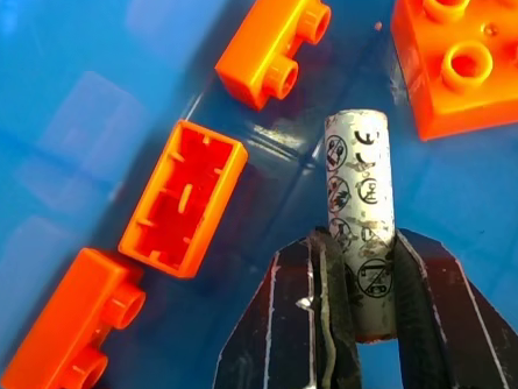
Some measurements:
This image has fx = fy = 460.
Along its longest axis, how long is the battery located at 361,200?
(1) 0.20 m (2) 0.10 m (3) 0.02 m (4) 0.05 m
4
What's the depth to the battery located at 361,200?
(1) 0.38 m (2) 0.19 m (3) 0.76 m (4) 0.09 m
4
